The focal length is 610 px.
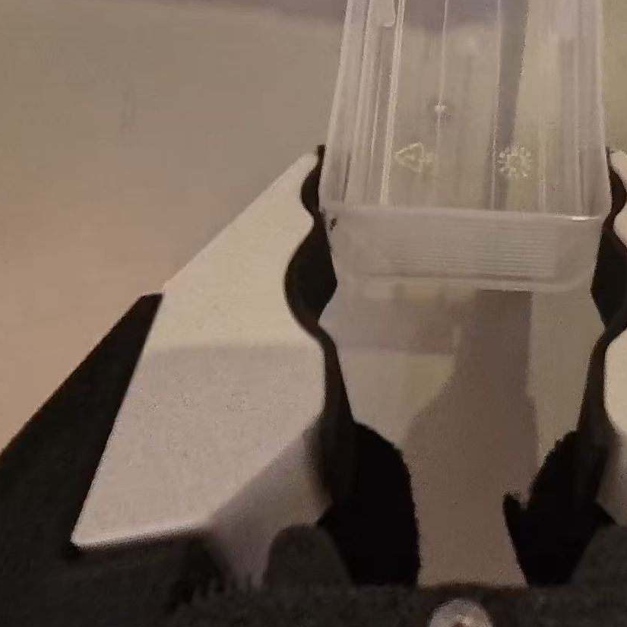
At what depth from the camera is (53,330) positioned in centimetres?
23.3

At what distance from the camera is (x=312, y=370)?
0.272 feet

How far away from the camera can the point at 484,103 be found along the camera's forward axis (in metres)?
0.152

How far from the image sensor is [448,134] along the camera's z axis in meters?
0.152

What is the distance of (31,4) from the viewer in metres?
0.219

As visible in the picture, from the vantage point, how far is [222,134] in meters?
0.213
